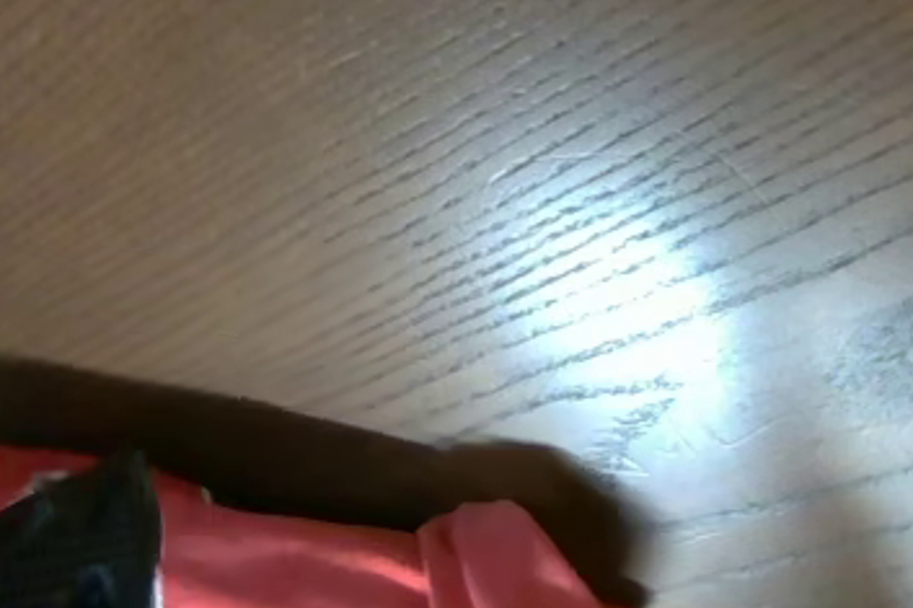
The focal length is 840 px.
I need to point straight at the red fabric near (293, 596). How much left/right, how much up/down? No need to be exact. Reply in plain English. To point right at the red fabric near (293, 596), I need to shift 7 centimetres to the left and 12 centimetres down.
Along the direction of approach, how far does the red fabric near (293, 596) lie ahead of the tips? No need to be exact. Reply in plain English. The forward offset of the red fabric near (293, 596) from the gripper's fingertips along the gripper's axis is 9 centimetres.
